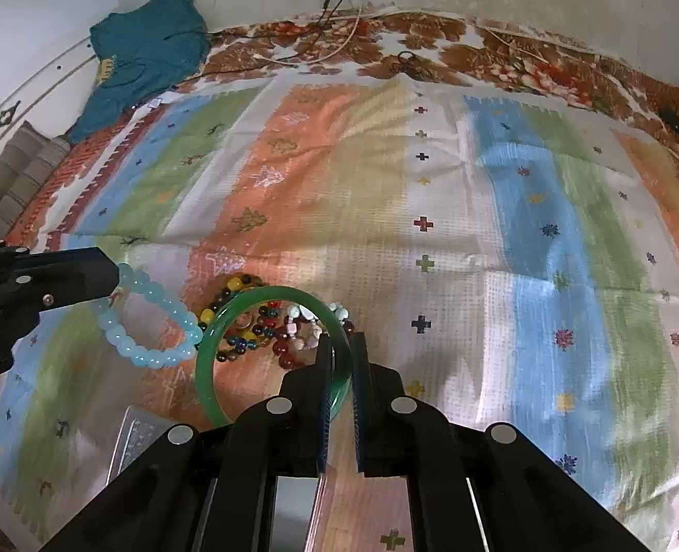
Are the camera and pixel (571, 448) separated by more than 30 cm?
No

